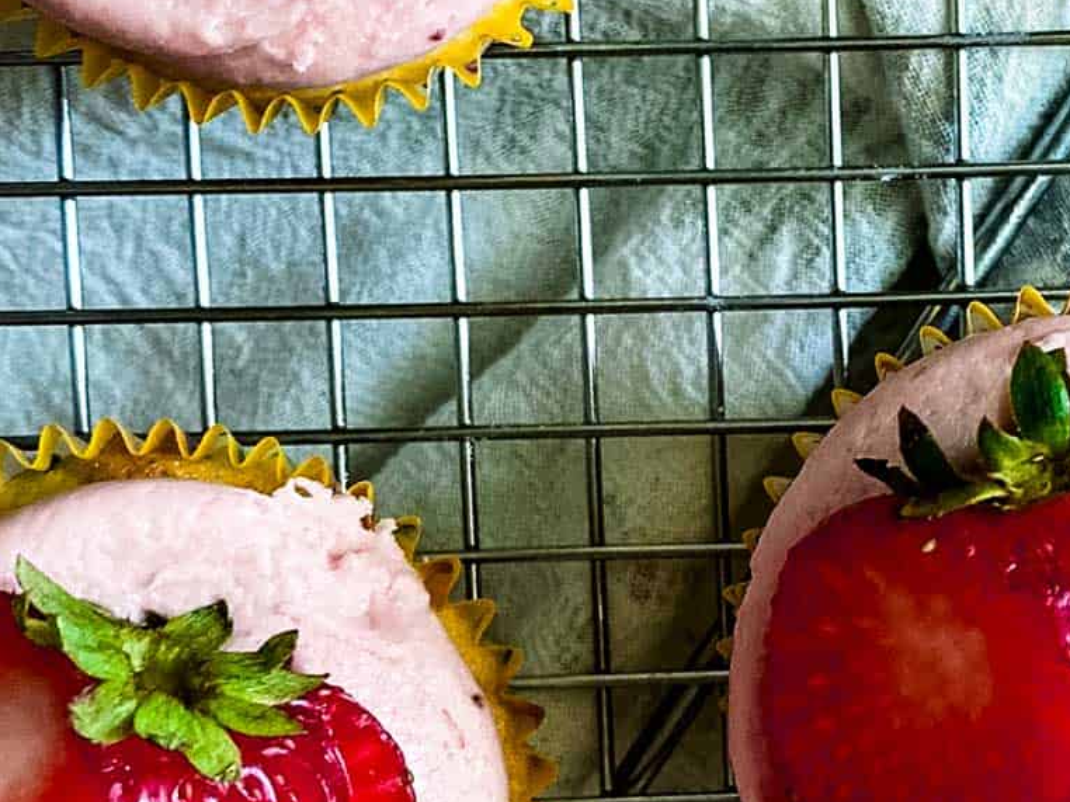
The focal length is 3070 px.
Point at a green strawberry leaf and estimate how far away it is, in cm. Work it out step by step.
Location: (167, 674)
Edges: (14, 614), (299, 726)
Size in pixels = sqrt((299 - 14)**2 + (726 - 614)**2) = 306 px
True size ~ 2.6 cm
Depth = focal length * true size / size in pixels = 3070 * 2.6 / 306 = 26.1 cm
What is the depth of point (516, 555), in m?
0.317
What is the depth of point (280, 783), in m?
0.266
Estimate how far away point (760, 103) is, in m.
0.326
